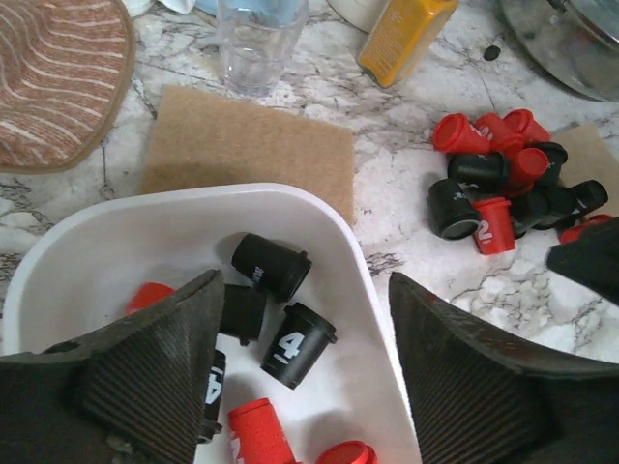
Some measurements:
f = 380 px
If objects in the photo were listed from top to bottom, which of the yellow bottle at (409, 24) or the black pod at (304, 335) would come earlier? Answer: the yellow bottle
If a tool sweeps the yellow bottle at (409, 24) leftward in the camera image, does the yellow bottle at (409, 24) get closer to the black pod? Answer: yes
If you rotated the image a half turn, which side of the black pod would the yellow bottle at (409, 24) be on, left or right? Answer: left
